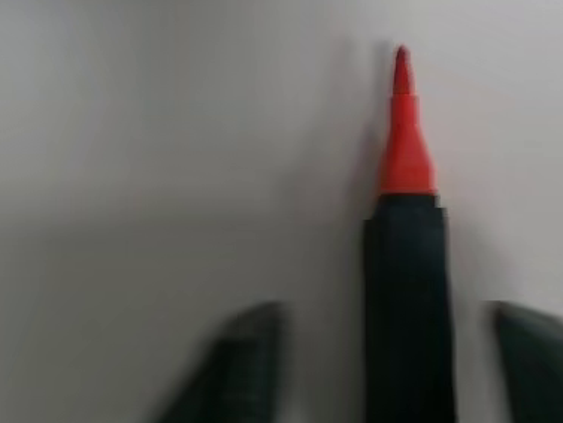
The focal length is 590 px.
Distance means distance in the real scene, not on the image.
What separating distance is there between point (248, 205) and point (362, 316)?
0.029m

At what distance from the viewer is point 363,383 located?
0.104 meters

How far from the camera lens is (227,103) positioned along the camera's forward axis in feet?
0.381

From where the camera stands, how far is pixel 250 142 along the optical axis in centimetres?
11.4

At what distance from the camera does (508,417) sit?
3.70 inches

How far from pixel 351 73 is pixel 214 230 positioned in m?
0.041

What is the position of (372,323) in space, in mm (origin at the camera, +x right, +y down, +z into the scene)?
(16, 20, 102)

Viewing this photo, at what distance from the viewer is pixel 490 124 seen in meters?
0.116

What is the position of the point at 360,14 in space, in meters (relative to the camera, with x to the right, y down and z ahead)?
(0.016, -0.040, 0.121)

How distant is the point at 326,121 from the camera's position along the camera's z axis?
116mm

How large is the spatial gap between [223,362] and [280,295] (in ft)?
0.083

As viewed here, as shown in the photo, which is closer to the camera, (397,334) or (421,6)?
(397,334)

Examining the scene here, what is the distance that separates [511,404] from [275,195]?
0.184ft

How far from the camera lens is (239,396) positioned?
0.248ft

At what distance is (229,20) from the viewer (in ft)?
0.394

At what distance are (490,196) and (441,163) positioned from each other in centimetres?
1.2

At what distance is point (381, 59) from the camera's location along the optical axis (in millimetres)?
119

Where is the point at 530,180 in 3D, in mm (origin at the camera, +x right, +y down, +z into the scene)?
(50, -6, 114)
